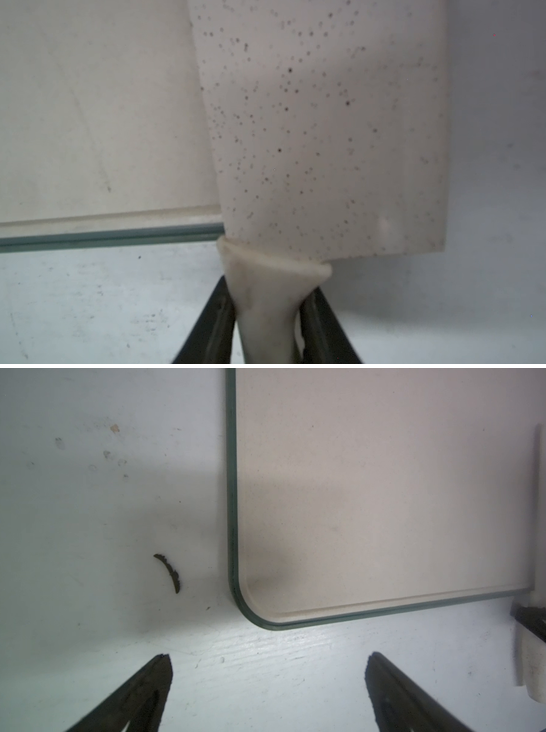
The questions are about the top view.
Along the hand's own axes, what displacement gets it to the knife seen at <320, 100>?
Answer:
1.6 cm right, 6.8 cm up and 0.5 cm forward to reach the knife seen at <320, 100>.
